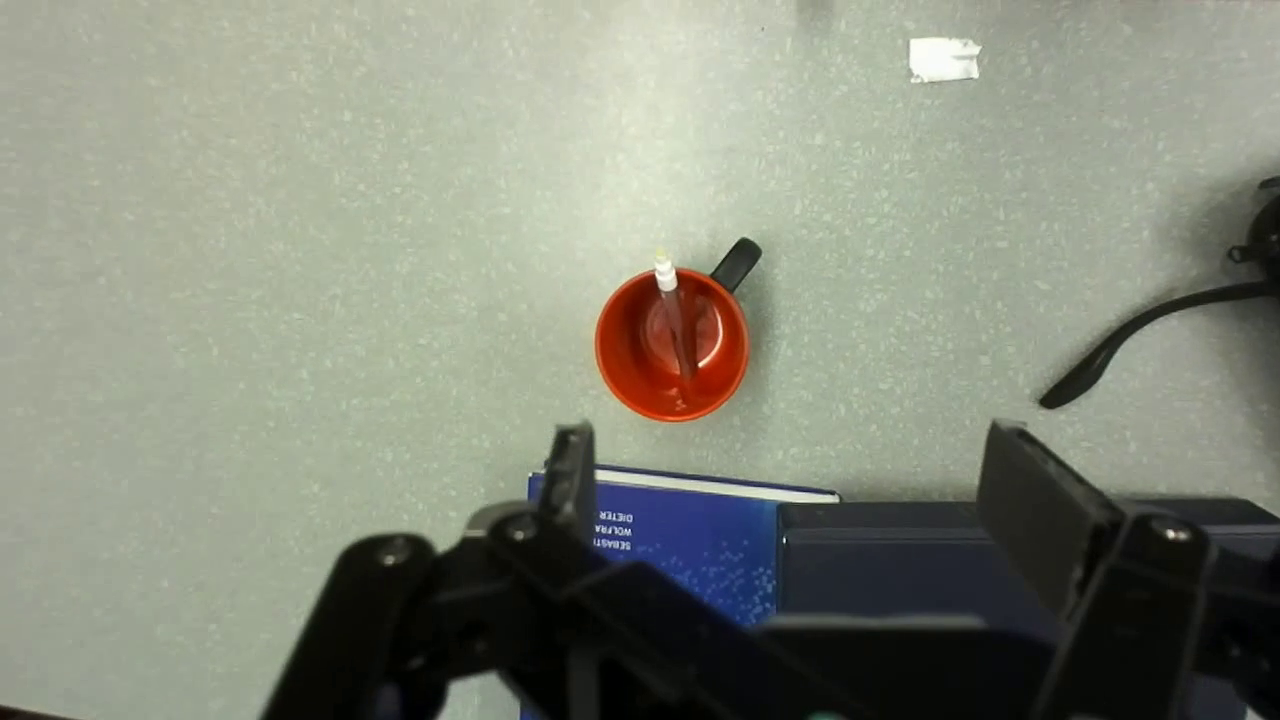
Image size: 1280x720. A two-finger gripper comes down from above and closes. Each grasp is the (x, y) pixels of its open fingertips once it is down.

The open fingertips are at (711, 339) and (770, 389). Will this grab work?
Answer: Yes

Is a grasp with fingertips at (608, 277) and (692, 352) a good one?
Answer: Yes

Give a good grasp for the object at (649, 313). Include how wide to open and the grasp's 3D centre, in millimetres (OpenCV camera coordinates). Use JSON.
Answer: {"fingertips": [[596, 303], [680, 427]], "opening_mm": 90, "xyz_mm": [-3, 2, 440]}

